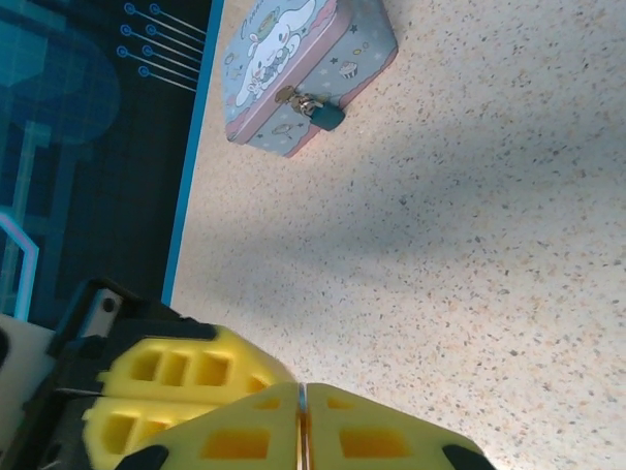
The padlock is, relative to the gripper in this image, on the right.
Keeping the gripper fixed, to line up with it the pale blue cartoon tin located at x=326, y=49 would have to be pushed in this view to the left.
